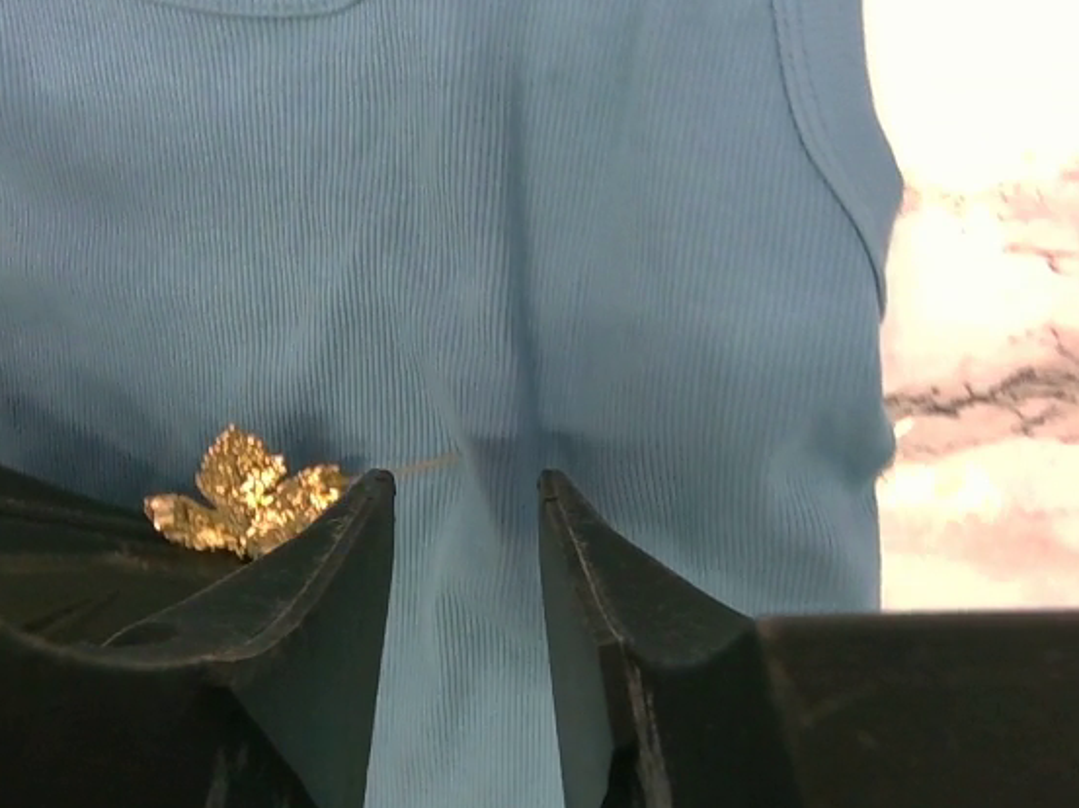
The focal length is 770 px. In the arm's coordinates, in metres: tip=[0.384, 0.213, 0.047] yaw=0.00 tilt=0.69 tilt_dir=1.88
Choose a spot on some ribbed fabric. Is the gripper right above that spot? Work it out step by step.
Ribbed fabric: at (514, 192)
Going straight down, the gripper lands at: (495, 450)
Gap right in the image ≈ 0.005 m
Gap up in the image ≈ 0.056 m
Image right, in the arm's axes = (cos(yaw), sin(yaw)) = (cos(0.00), sin(0.00)) = (1.000, 0.000)
Image up, in the arm's axes = (-sin(yaw), cos(yaw)) = (0.000, 1.000)
Move = gap right × image right + gap up × image up = 0.005 × (1.000, 0.000) + 0.056 × (0.000, 1.000) = (0.005, 0.056) m
New position = tip + move = (0.384, 0.213) + (0.005, 0.056) = (0.389, 0.269) m
Length of the move = √(0.005² + 0.056²) = 0.056 m
Lined up (within 0.02 m)? 0.056 ≥ 0.02, so no
